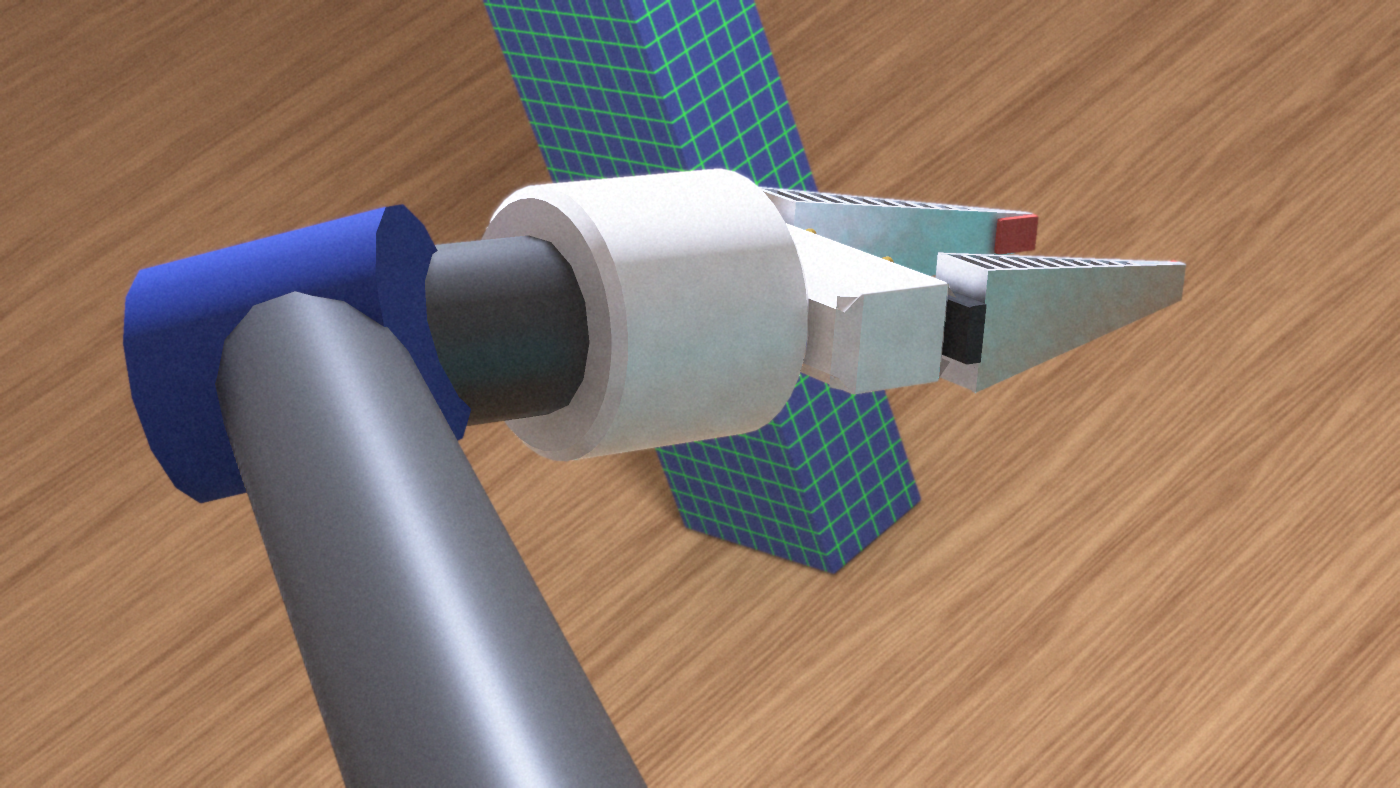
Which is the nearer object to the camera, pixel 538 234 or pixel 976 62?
pixel 538 234

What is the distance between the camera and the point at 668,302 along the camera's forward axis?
0.74m

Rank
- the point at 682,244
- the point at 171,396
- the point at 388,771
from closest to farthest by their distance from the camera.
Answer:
1. the point at 388,771
2. the point at 171,396
3. the point at 682,244

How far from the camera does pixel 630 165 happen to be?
2208mm

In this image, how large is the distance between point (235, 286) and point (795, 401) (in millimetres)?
1582

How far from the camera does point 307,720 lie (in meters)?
2.40

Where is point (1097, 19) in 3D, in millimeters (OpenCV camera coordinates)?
(421, -396, 3086)

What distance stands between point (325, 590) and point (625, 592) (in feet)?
6.13

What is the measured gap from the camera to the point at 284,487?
597 mm

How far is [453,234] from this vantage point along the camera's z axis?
10.302ft

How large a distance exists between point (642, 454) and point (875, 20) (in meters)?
0.86

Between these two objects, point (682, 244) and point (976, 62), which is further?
point (976, 62)

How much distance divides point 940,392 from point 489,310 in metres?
1.82

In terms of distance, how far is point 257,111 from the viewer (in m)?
3.65

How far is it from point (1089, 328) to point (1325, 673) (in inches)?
49.93

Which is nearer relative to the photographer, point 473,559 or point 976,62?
point 473,559

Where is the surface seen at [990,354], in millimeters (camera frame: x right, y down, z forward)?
(79, -11, 790)

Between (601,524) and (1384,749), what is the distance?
2.623 ft

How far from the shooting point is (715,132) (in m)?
2.17

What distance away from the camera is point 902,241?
2.859 ft

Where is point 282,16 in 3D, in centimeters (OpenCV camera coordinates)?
(-56.3, -50.9, 393.4)

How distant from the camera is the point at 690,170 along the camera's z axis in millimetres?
2155

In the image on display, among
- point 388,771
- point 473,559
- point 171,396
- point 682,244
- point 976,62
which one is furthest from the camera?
point 976,62
